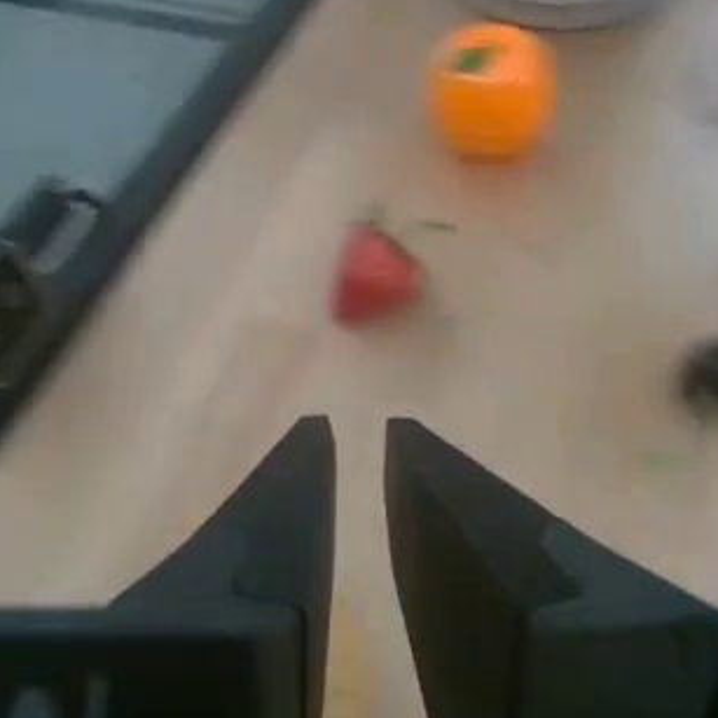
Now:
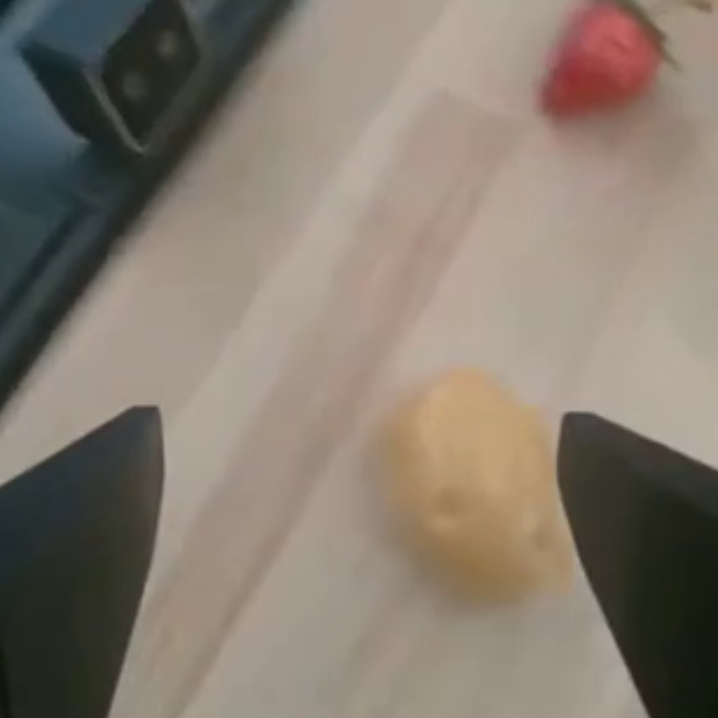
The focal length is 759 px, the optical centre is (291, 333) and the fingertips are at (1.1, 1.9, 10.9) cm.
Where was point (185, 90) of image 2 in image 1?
[30, 332]
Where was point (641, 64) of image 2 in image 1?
[400, 276]
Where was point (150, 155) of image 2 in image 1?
[2, 388]
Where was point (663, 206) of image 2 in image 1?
[437, 385]
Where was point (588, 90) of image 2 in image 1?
[361, 300]
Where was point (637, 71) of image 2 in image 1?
[397, 282]
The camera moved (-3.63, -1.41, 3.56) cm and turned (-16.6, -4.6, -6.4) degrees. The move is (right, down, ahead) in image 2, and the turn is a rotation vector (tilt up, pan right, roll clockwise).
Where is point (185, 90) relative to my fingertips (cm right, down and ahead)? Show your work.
Same point in image 1: (30, 332)
Lens distortion: small
With the camera's turn undone = (30, 332) rotated by (16.6, 4.6, 6.4) degrees = (100, 82)
Disparity in x = 100 - 185 = -85 px
Pixels from centre = 100 - 291 = -191 px
Depth = (focal length × move right - pixels from centre × move ahead) / disparity = (759 × (-3.63) - (-191) × 3.56) / (-85) = (-2755.17 - (-679.96)) / (-85) = -2075.21 / (-85) = 24.4 cm
Right of the camera = (x - centre x) × depth / focal length = (185 - 291) × 24.4 / 759 = -3.4 cm
Down from the camera = (y - centre y) × depth / focal length = (90 - 333) × 24.4 / 759 = -7.8 cm
From the fingertips = (right, down, depth) - fingertips = (-3.4, -7.8, 24.4) - (1.1, 1.9, 10.9) = (-4.5, -9.7, 13.5) cm
Between the fingers? no
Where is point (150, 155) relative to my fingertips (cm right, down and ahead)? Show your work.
Same point in image 1: (2, 388)
Lens distortion: small
With the camera's turn undone = (2, 388) rotated by (16.6, 4.6, 6.4) degrees = (71, 138)
Disparity in x = 71 - 150 = -79 px
Pixels from centre = 71 - 291 = -220 px
Depth = (focal length × move right - pixels from centre × move ahead) / disparity = (759 × (-3.63) - (-220) × 3.56) / (-79) = (-2755.17 - (-783.2)) / (-79) = -1971.97 / (-79) = 25.0 cm
Right of the camera = (x - centre x) × depth / focal length = (150 - 291) × 25.0 / 759 = -4.6 cm
Down from the camera = (y - centre y) × depth / focal length = (155 - 333) × 25.0 / 759 = -5.9 cm
From the fingertips = (right, down, depth) - fingertips = (-4.6, -5.9, 25.0) - (1.1, 1.9, 10.9) = (-5.7, -7.8, 14.1) cm
Between the fingers? no
